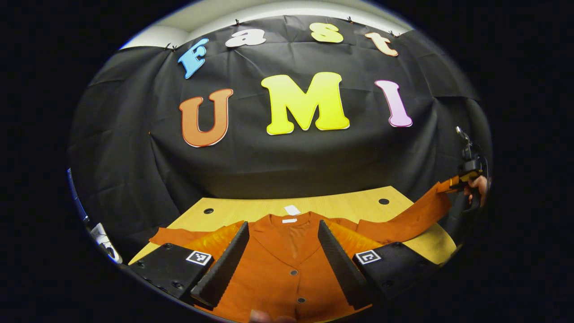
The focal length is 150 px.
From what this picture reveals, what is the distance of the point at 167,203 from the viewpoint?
2.038ft

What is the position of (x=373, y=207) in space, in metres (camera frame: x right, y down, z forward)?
(0.374, 0.209, 0.501)

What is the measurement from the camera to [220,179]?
2.172 feet

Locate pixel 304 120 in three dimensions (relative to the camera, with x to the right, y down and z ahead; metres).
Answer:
(0.076, -0.203, 0.547)

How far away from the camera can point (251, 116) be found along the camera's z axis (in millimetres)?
559

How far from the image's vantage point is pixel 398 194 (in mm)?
549

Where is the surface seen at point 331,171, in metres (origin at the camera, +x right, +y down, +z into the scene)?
(0.204, 0.033, 0.608)

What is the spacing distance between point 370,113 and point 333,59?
33.0 centimetres

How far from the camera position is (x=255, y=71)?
1.641ft

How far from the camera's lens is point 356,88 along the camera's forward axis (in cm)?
48.9

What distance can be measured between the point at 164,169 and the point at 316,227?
878mm

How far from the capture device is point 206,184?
691 mm

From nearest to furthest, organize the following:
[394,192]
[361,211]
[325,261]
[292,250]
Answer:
[325,261]
[292,250]
[361,211]
[394,192]

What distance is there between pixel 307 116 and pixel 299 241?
0.51 m

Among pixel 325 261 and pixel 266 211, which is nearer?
pixel 325 261

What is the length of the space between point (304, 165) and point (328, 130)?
198 millimetres

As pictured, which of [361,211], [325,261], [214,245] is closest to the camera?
[214,245]

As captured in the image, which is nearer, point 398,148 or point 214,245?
point 214,245

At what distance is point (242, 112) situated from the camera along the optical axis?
1.827 feet

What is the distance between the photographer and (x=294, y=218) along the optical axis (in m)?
0.50

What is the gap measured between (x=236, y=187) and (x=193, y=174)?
0.887 feet

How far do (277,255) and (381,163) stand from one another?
0.62m

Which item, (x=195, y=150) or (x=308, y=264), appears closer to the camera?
(x=308, y=264)
